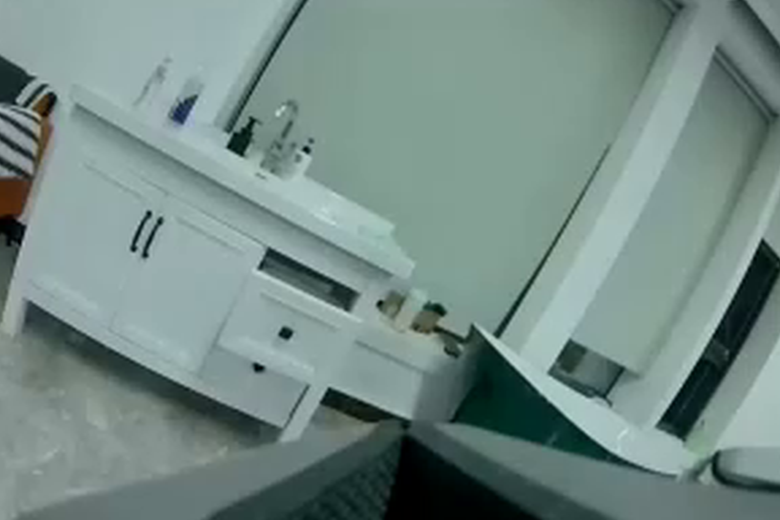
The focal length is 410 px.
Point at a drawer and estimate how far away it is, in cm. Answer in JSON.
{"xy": [277, 329], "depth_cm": 92.9}
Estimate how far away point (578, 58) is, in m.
1.796
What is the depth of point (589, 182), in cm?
192.8
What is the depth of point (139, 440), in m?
0.938
